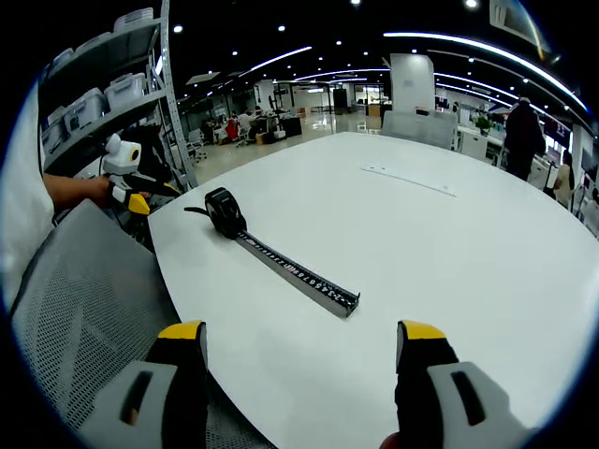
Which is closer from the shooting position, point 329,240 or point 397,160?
point 329,240

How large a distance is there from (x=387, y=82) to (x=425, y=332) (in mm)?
6587

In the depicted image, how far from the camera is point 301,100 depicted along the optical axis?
17.076ft

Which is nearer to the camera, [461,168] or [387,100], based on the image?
[461,168]

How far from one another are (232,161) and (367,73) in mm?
5029

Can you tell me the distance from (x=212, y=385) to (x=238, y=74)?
6805mm

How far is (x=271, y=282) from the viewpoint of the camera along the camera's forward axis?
26.4cm

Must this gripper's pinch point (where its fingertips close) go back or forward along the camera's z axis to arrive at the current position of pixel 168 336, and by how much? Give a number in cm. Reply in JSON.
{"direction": "back", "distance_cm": 4.7}

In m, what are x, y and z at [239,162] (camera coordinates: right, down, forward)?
(-1.175, -1.268, 3.346)

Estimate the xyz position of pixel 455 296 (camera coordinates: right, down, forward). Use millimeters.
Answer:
(201, 87, 195)

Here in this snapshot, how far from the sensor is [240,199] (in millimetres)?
484

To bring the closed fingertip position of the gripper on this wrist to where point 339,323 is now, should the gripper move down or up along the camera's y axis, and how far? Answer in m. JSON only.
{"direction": "down", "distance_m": 0.041}

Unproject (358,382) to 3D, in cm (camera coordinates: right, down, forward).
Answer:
(5.4, 14.6, 14.5)

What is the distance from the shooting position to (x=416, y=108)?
156.93 inches

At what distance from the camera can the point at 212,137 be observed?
508.0 cm

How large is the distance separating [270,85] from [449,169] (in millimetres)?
6567

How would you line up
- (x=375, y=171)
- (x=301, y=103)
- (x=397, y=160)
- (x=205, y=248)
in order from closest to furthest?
(x=205, y=248) < (x=375, y=171) < (x=397, y=160) < (x=301, y=103)

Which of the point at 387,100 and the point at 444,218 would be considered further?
the point at 387,100

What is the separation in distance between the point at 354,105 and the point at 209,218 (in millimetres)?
6498

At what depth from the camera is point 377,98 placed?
15.844 feet

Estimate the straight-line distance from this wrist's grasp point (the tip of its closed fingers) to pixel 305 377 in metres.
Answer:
0.088

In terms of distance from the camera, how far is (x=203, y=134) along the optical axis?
498.2cm

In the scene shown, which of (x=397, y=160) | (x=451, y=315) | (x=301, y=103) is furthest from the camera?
(x=301, y=103)

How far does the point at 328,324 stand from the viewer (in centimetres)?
20.5

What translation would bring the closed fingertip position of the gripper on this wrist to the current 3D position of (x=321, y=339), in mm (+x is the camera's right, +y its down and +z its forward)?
(16, 54, 65)

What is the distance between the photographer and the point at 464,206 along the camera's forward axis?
0.351m

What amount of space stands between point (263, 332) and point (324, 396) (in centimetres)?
10.0
